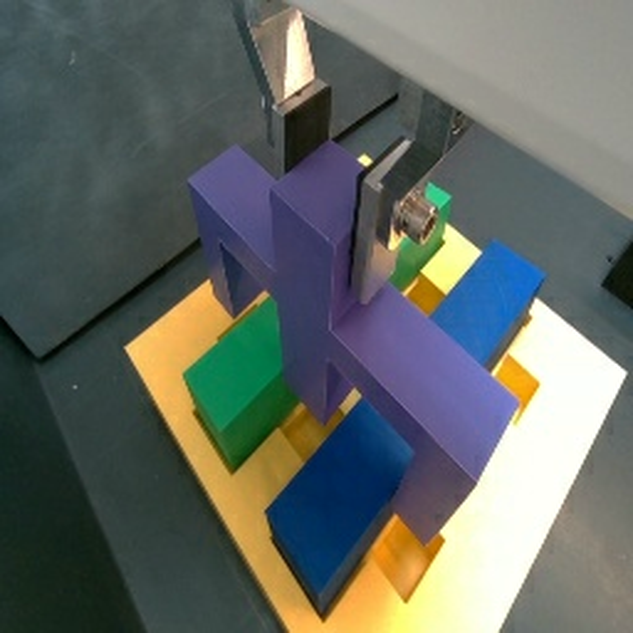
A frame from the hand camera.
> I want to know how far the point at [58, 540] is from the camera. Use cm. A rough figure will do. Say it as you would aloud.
twenty-one centimetres
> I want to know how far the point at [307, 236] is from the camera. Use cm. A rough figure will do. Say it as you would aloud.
thirteen centimetres
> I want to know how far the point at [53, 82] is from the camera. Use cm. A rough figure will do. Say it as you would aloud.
twenty-nine centimetres
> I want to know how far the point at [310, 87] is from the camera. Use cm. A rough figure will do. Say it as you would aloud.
thirteen centimetres
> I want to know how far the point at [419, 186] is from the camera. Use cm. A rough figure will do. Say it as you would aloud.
eleven centimetres
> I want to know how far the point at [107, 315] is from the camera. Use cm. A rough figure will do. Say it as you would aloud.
thirty-three centimetres
